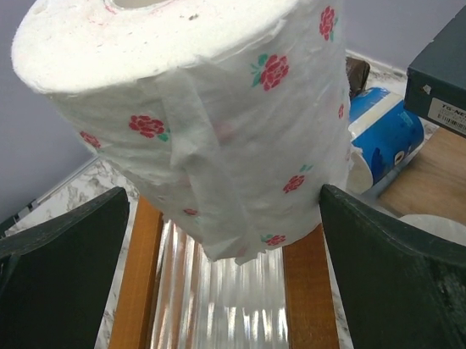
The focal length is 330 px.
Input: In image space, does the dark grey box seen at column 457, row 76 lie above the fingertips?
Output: yes
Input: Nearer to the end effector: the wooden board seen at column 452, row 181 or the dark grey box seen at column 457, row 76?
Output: dark grey box
